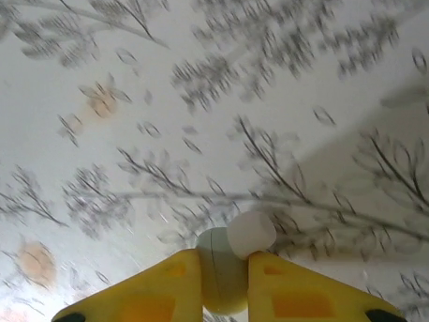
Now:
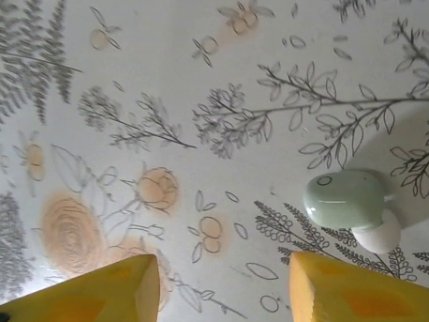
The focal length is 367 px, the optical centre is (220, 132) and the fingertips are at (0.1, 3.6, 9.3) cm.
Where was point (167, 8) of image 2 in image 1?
[33, 82]
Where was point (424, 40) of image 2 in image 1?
[263, 140]
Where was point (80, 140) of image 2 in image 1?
out of view
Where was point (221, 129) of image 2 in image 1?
[89, 209]
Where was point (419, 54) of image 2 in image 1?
[259, 153]
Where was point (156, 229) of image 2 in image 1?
[38, 304]
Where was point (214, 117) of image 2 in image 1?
[83, 197]
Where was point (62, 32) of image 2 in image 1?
out of view
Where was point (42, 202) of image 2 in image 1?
out of view
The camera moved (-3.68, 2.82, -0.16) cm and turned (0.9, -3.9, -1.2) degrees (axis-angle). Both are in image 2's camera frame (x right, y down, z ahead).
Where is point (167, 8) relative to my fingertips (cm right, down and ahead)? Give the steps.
Match in image 1: (33, 82)
Lens distortion: small
With the camera's turn undone = (33, 82) rotated by (-0.9, 3.9, 1.2) degrees = (65, 86)
Parallax in x = 65 − 167 = -102 px
Pixels from centre = 65 − 220 = -155 px
Depth = (focal length × move right − pixels from centre × move ahead) ÷ parallax = (367 × (-3.68) − (-155) × (-0.16)) ÷ (-102) = (-1350.56 − 24.8) ÷ (-102) = -1375.36 ÷ (-102) = 13.5 cm
Right of the camera = (x − centre x) × depth ÷ focal length = (167 − 220) × 13.5 ÷ 367 = -1.9 cm
Down from the camera = (y − centre y) × depth ÷ focal length = (8 − 132) × 13.5 ÷ 367 = -4.6 cm
Offset = (right, down, depth) − fingertips = (-1.9, -4.6, 13.5) − (0.1, 3.6, 9.3) = (-2.0, -8.2, 4.2) cm
Between the fingers? no
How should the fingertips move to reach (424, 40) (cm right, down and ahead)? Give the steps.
Match in image 1: (263, 140)
Lens distortion: small
With the camera's turn undone = (263, 140) rotated by (-0.9, 3.9, 1.2) degrees = (288, 147)
Parallax in x = 288 − 424 = -136 px
Pixels from centre = 288 − 220 = 68 px
Depth = (focal length × move right − pixels from centre × move ahead) ÷ parallax = (367 × (-3.68) − 68 × (-0.16)) ÷ (-136) = (-1350.56 − (-10.88)) ÷ (-136) = -1339.68 ÷ (-136) = 9.9 cm
Right of the camera = (x − centre x) × depth ÷ focal length = (424 − 220) × 9.9 ÷ 367 = 5.5 cm
Down from the camera = (y − centre y) × depth ÷ focal length = (40 − 132) × 9.9 ÷ 367 = -2.5 cm
Offset = (right, down, depth) − fingertips = (5.5, -2.5, 9.9) − (0.1, 3.6, 9.3) = (5.4, -6.1, 0.6) cm
Between the fingers? no
